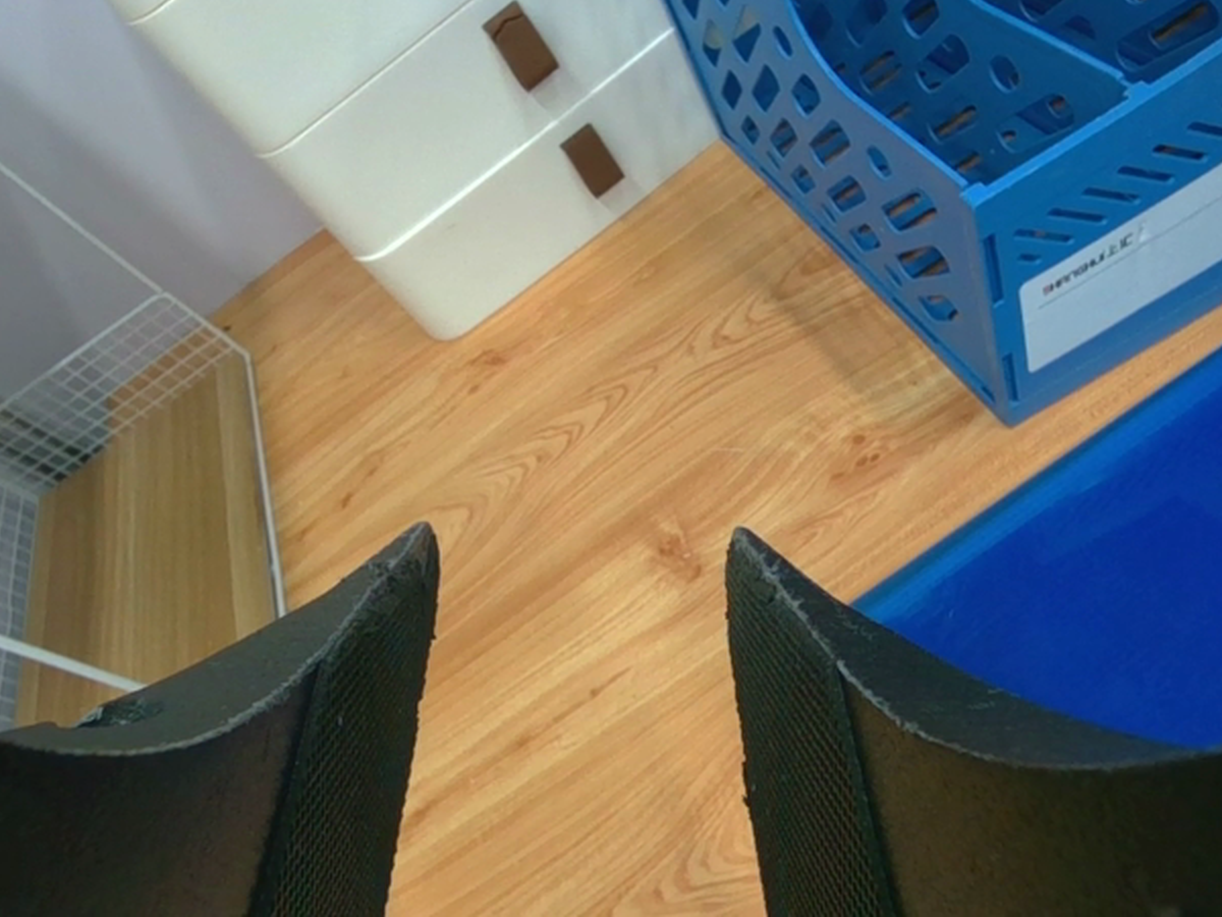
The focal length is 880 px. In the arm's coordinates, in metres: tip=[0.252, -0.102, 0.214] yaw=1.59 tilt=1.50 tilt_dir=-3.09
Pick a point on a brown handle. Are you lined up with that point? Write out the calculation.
Brown handle: at (514, 35)
Where the gripper would land, going straight down: (856, 803)
Offset right in the picture ~ -0.078 m
Offset up in the picture ~ 0.330 m
Picture right, in the arm's axes = (cos(yaw), sin(yaw)) = (cos(1.59), sin(1.59)) = (-0.019, 1.000)
Picture up, in the arm's axes = (-sin(yaw), cos(yaw)) = (-1.000, -0.019)
Move = offset right * picture right + offset up * picture up = -0.078 * (-0.019, 1.000) + 0.330 * (-1.000, -0.019) = (-0.329, -0.084) m
Goal = tip + move = (0.252, -0.102) + (-0.329, -0.084) = (-0.077, -0.186) m
Length of the move = sqrt((-0.329)**2 + (-0.084)**2) = 0.340 m
Lined up (within 0.02 m)? 0.340 >= 0.02, so no
